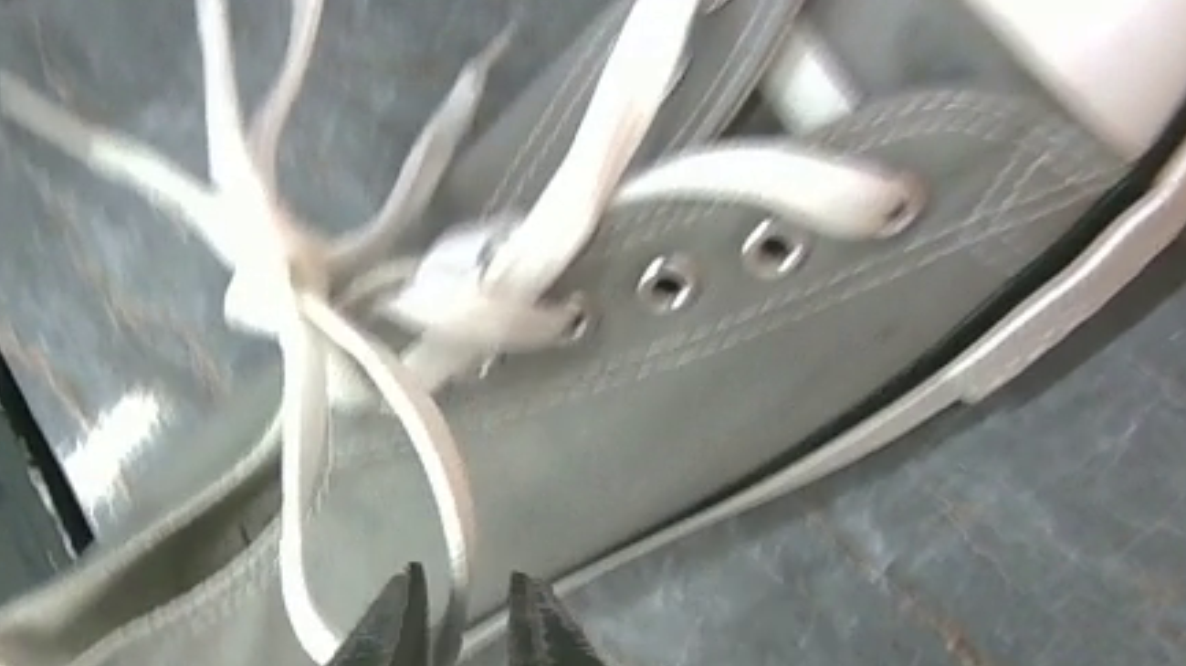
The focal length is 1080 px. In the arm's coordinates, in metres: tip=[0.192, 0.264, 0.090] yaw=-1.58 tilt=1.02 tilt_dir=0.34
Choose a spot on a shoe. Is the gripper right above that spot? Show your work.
Shoe: at (940, 75)
Going straight down, the gripper lands at: (655, 577)
Offset right in the image: about 0.059 m
Offset up in the image: about 0.074 m
Image right, in the arm's axes = (cos(yaw), sin(yaw)) = (cos(-1.58), sin(-1.58)) = (-0.009, -1.000)
Image up, in the arm's axes = (-sin(yaw), cos(yaw)) = (1.000, -0.009)
Move = offset right * image right + offset up * image up = 0.059 * (-0.009, -1.000) + 0.074 * (1.000, -0.009) = (0.073, -0.060) m
New position = tip + move = (0.192, 0.264) + (0.073, -0.060) = (0.265, 0.204) m
Distance to move = sqrt(0.073^2 + (-0.060)^2) = 0.094 m
Lined up (within 0.02 m)? 0.094 >= 0.02, so no
